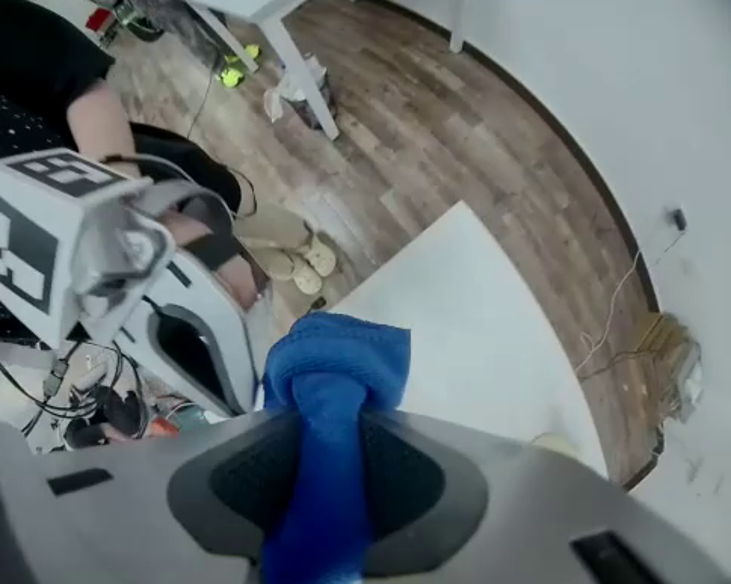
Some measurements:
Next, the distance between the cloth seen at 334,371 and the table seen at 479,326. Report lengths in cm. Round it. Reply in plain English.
About 28cm.
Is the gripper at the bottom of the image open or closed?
Closed, gripping a blue cloth.
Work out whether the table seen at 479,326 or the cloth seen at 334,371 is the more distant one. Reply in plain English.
Looks like the table.
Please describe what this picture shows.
A gripper holds a blue cloth near a white table in a room with a wood-look floor, while a person at the left handles another device bearing black-and-white markers.
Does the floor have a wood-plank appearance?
Yes, the floor has a wood-plank appearance.
